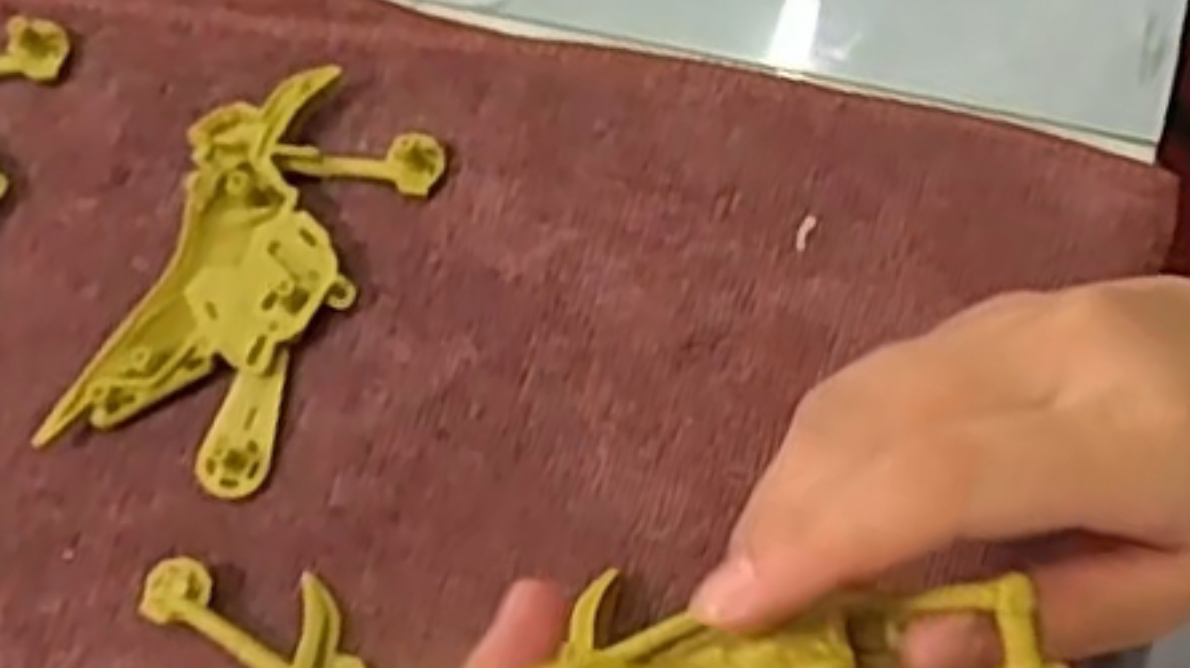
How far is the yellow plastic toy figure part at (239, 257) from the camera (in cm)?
35.6
